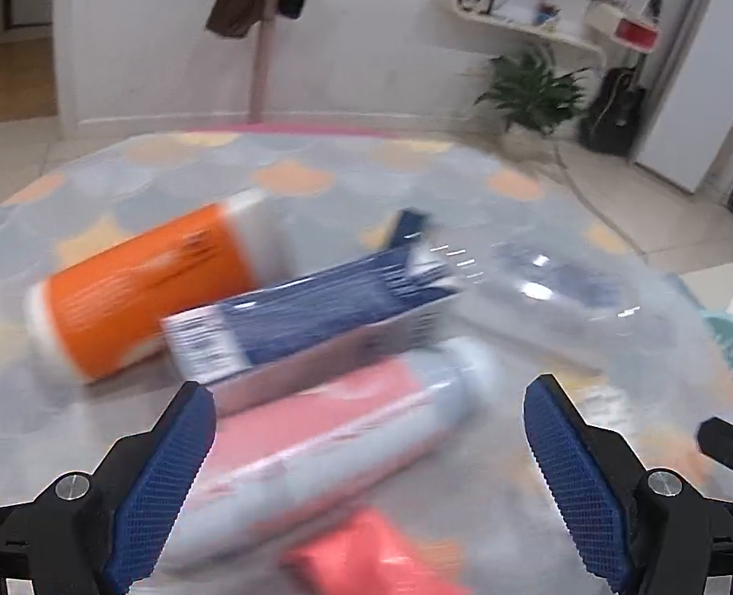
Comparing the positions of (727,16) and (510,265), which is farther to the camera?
(727,16)

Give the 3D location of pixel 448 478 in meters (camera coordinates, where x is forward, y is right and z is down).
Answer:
(0.221, 0.039, 0.087)

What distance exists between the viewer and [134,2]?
126.2 centimetres

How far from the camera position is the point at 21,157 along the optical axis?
4.655 feet

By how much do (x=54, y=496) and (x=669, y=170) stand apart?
9.987 ft

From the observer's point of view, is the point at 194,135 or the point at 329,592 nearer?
the point at 329,592

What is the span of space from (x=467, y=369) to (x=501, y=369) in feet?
0.210

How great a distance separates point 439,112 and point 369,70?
0.413 meters

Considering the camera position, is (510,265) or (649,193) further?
(649,193)

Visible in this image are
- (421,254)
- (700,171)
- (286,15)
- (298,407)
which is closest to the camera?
(298,407)

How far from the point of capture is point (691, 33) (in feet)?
6.303

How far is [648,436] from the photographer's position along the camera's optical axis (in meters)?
0.255

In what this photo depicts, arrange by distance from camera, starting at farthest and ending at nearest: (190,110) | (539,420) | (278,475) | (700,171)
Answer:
(700,171) → (190,110) → (278,475) → (539,420)

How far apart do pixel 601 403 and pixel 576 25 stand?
2.304 meters

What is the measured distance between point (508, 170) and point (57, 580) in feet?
1.426

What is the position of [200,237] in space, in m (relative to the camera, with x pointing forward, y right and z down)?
(0.177, -0.062, -0.022)

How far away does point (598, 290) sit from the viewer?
10.31 inches

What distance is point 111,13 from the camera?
1.259m

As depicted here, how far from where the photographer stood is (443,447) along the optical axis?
23.2cm

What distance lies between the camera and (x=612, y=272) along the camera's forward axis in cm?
35.3

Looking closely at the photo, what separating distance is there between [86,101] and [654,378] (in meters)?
1.831

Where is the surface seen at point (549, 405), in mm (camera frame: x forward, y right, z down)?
(99, 39, 24)

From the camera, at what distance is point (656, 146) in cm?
235.2
